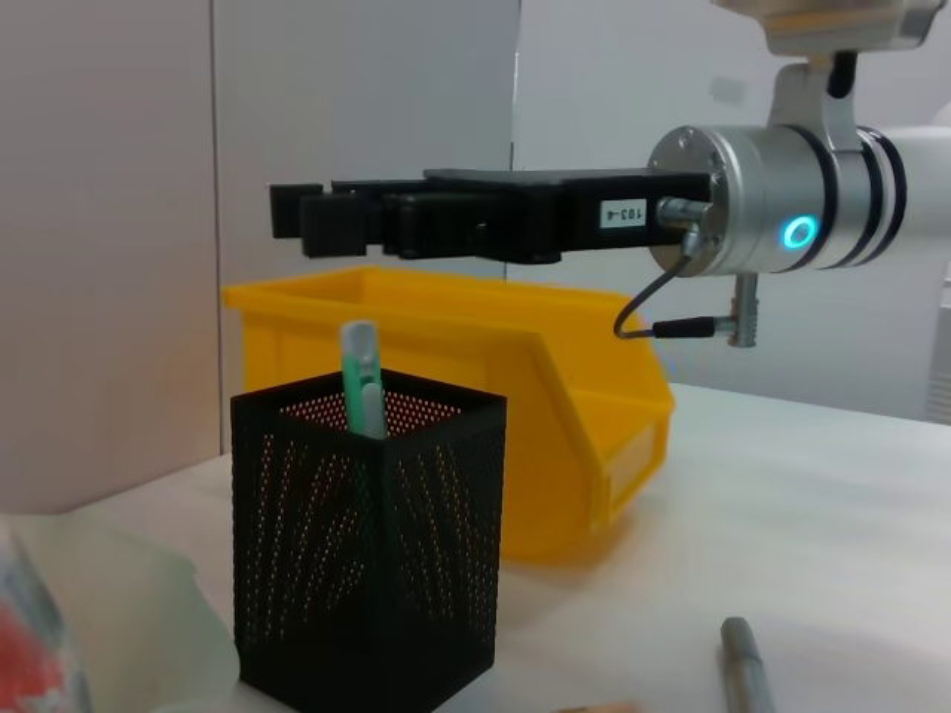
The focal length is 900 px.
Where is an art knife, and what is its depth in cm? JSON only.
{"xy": [360, 381], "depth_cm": 33.3}
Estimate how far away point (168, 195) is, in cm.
52.1
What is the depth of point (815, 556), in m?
0.477
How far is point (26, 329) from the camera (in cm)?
45.6
